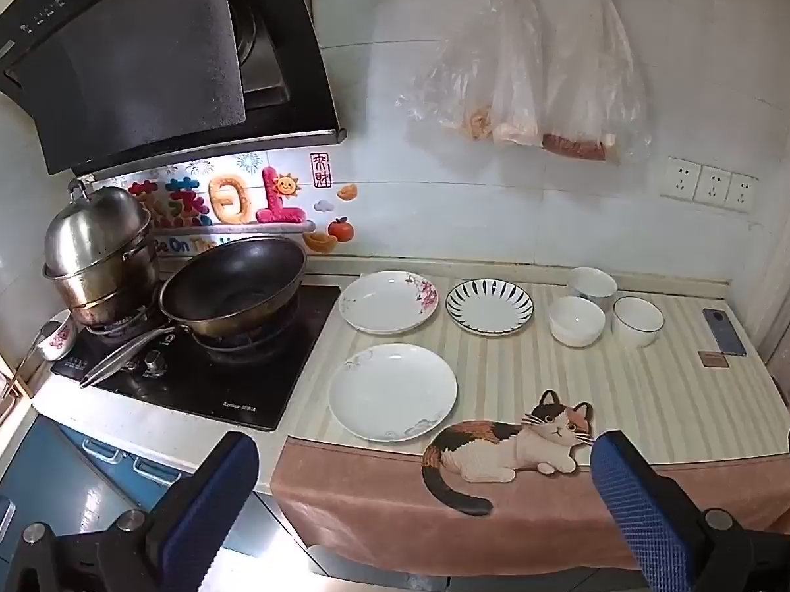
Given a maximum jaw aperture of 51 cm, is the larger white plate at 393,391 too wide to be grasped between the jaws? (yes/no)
No
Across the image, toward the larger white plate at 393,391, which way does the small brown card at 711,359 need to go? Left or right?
left
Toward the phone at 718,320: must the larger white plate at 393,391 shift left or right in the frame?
right
